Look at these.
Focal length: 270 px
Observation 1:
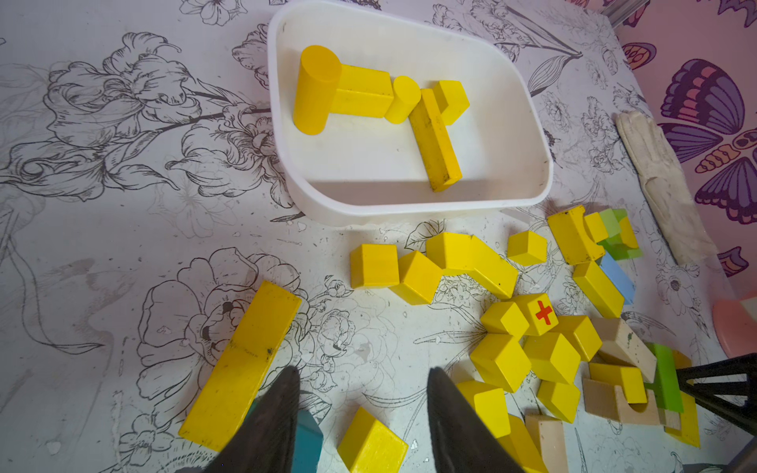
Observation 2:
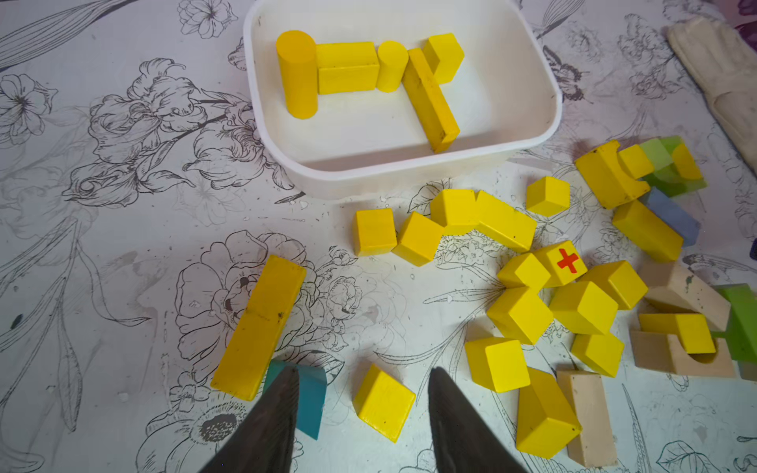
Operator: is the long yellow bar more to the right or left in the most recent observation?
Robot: Left
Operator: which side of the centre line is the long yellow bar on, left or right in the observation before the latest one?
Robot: Left
